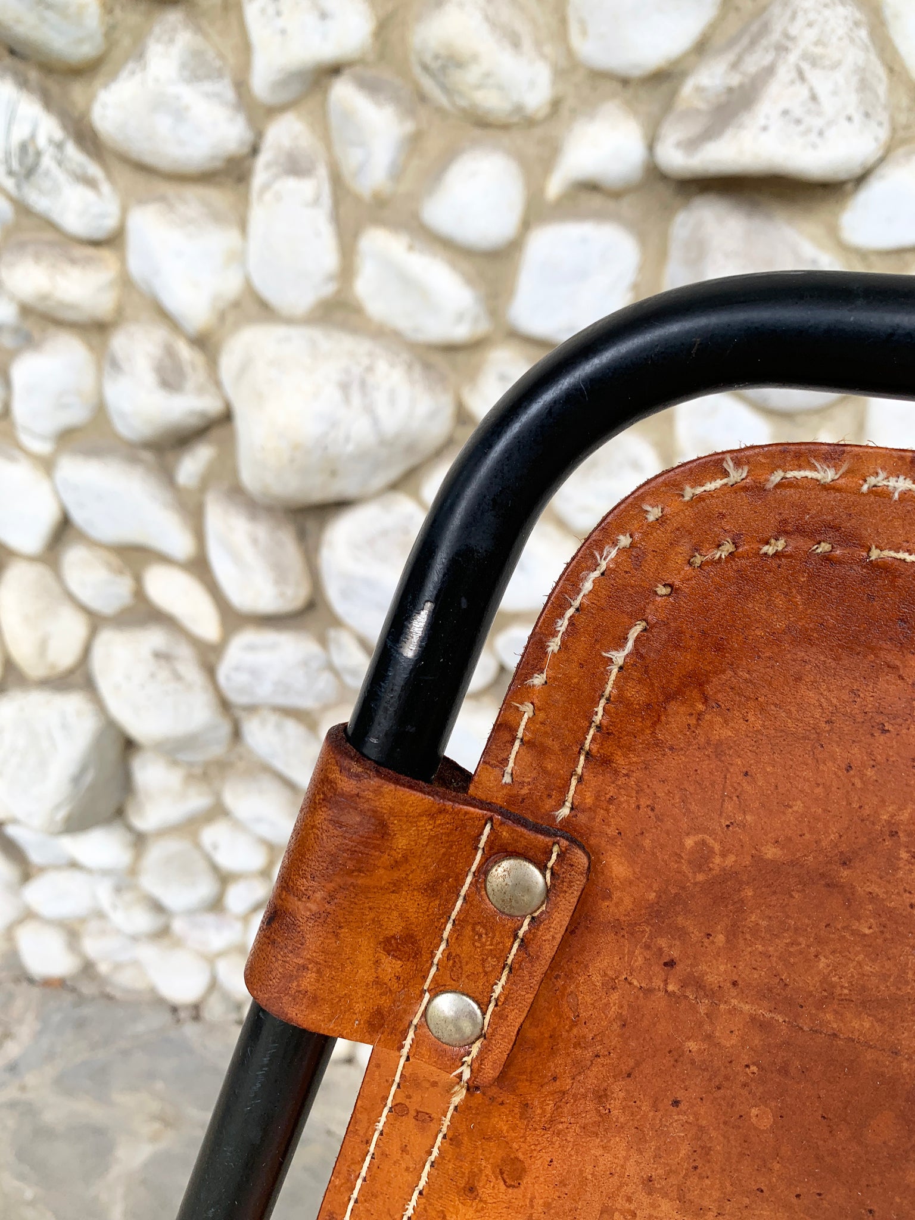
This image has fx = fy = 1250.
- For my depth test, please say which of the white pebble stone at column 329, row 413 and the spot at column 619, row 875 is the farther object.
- Farther: the white pebble stone at column 329, row 413
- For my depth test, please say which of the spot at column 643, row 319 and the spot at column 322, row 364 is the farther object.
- Farther: the spot at column 322, row 364
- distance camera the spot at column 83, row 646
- Somewhere near 87.5cm.
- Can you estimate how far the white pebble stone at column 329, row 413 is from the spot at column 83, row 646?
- approx 29.7cm
